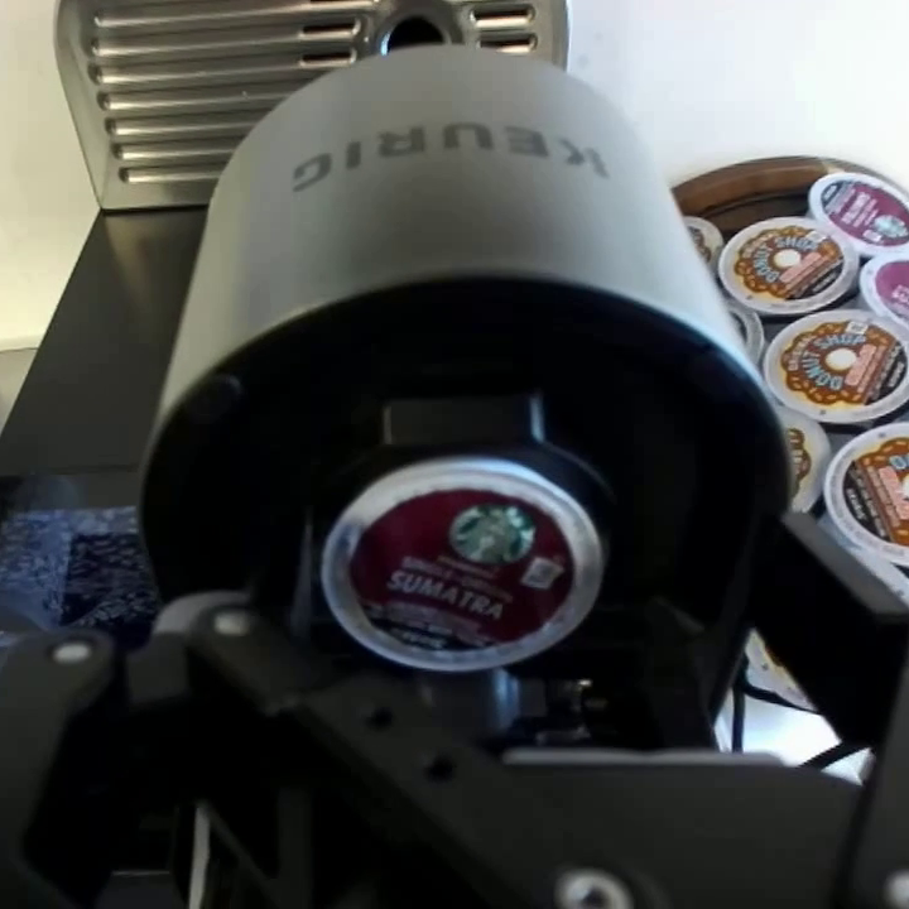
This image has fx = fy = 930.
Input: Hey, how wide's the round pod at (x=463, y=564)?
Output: 50 mm
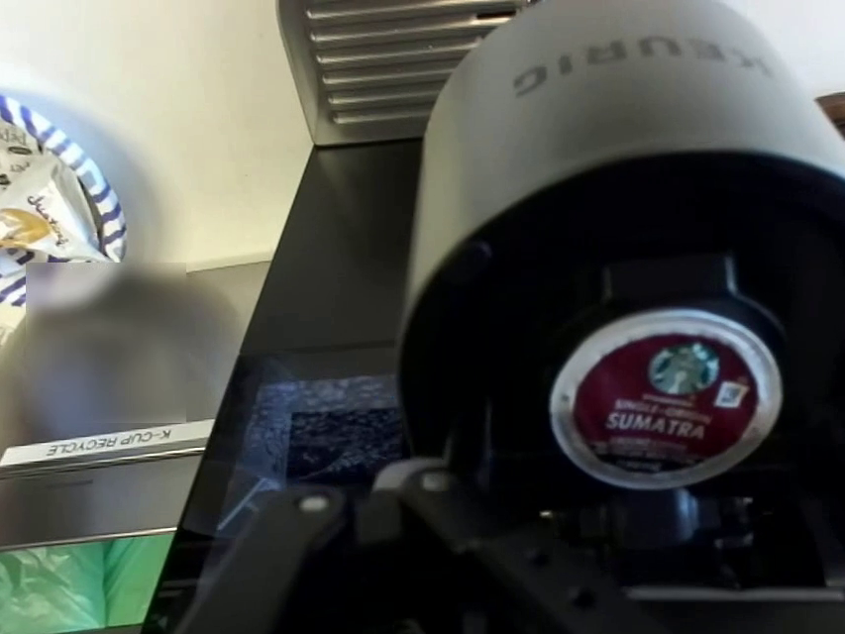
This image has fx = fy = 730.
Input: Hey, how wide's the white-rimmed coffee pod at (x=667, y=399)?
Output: 51 mm
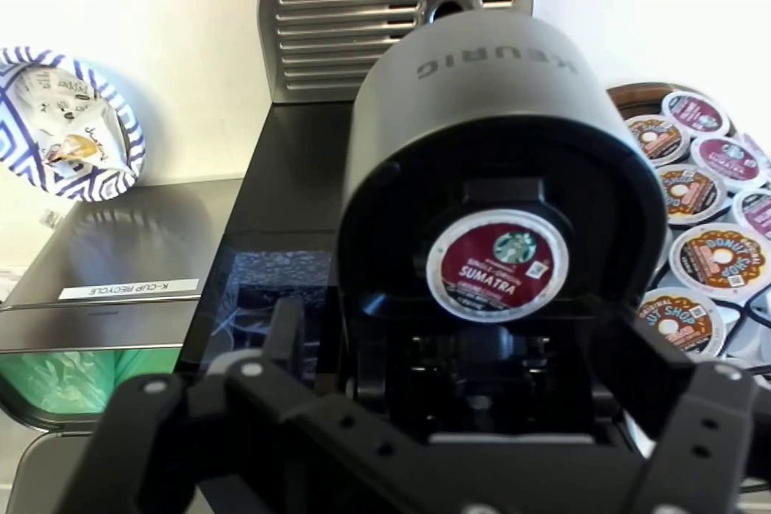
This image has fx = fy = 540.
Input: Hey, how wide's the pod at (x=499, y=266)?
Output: 51 mm
